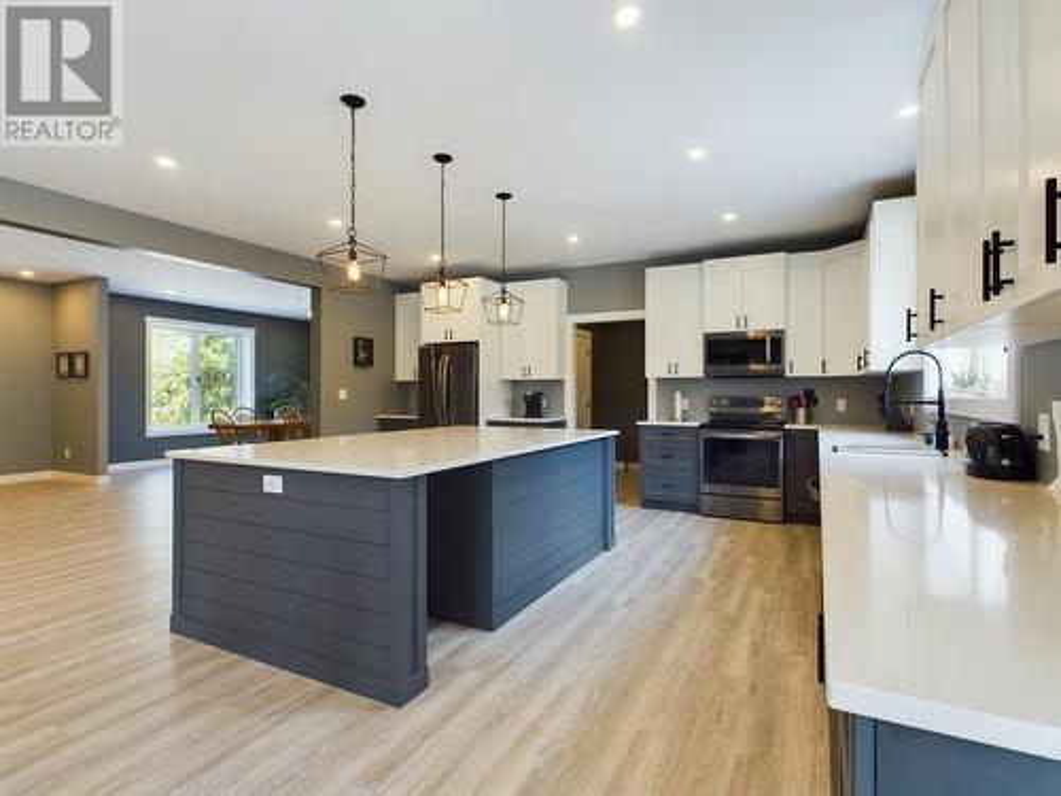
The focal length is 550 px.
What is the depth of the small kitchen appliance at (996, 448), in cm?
187.3
